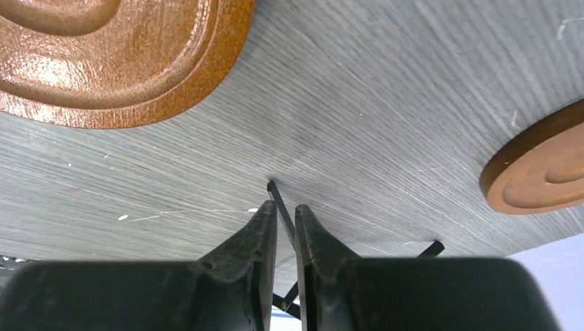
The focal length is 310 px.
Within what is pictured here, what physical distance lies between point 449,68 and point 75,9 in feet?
0.426

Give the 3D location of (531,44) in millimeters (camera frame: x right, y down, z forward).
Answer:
(92, -47, 119)

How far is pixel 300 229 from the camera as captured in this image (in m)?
0.105

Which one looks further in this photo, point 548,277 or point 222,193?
point 548,277

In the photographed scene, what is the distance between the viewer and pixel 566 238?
0.304 metres

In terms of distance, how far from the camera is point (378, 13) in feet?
0.340

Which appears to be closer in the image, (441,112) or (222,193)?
(441,112)

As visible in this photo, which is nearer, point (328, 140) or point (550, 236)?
point (328, 140)

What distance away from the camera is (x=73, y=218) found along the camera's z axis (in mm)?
186

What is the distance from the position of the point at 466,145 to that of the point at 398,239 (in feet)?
0.399

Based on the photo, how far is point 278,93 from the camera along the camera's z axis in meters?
0.126

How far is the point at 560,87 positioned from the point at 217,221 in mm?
197

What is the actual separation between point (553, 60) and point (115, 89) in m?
0.169

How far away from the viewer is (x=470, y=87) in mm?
134

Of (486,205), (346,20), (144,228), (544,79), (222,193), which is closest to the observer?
(346,20)

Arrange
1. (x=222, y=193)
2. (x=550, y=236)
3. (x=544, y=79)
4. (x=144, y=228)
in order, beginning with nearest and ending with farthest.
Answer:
(x=544, y=79) → (x=222, y=193) → (x=144, y=228) → (x=550, y=236)

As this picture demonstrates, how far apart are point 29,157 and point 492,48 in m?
0.203

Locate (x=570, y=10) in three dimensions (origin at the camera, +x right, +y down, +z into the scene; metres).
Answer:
(0.098, -0.055, 0.109)

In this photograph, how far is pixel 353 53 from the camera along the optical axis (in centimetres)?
11.5

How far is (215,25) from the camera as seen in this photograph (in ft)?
0.298

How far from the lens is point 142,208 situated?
185mm

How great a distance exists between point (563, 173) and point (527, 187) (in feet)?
0.071

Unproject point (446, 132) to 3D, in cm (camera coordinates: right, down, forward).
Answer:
(7.9, -1.6, 15.7)
